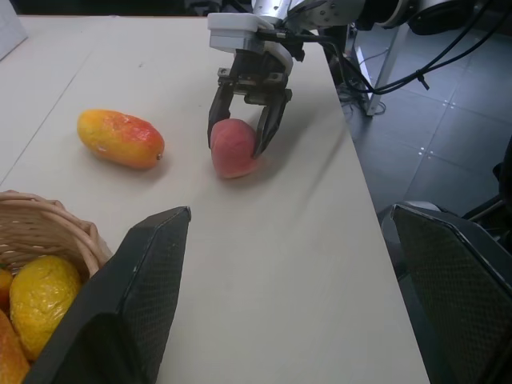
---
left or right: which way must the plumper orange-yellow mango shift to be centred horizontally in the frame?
right
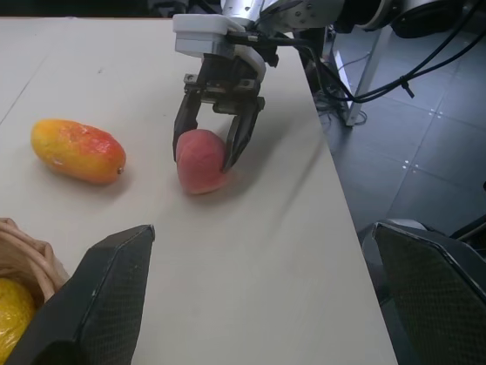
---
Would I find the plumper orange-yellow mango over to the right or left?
left
